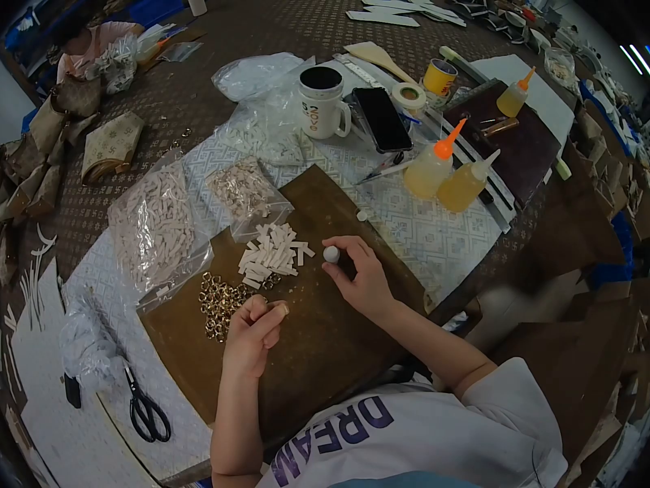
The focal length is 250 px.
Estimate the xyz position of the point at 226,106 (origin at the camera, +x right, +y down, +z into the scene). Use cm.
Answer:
(-24.6, -34.9, 53.0)

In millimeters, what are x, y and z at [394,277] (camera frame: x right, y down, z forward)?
(116, 56, 405)

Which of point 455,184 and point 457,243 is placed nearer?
point 455,184

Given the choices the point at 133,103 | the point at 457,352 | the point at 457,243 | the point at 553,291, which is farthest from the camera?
the point at 553,291

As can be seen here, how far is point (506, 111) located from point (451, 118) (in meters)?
0.216

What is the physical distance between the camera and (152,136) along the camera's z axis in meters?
0.501

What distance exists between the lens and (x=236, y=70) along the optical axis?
49.4 centimetres

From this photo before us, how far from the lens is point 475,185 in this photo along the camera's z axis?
1.226 ft

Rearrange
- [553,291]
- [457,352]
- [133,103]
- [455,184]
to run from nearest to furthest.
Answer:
1. [457,352]
2. [455,184]
3. [133,103]
4. [553,291]

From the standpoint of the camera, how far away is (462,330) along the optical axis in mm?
839

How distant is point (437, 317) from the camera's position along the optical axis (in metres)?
0.395

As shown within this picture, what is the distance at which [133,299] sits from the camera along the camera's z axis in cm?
37.8

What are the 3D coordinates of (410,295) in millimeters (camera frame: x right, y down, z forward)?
(143, 85, 398)

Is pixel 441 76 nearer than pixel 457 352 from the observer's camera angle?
No

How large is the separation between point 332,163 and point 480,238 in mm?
329

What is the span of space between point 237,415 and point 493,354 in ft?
5.344

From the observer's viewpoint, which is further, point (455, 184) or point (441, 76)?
point (441, 76)

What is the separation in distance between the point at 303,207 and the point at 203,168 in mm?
238

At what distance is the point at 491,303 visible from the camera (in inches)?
45.15

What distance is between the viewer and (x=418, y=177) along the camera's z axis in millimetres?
419

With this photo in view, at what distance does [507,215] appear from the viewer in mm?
453

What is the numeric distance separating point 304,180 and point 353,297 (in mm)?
234

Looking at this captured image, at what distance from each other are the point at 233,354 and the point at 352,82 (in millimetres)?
647
